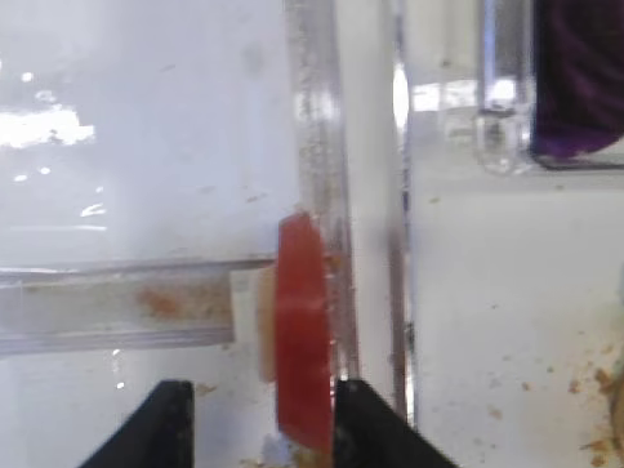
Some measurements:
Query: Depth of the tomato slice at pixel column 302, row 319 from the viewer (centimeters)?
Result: around 18.5 cm
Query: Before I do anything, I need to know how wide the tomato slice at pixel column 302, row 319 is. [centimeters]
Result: around 1.6 cm
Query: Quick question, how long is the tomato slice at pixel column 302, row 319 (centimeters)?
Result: around 7.8 cm
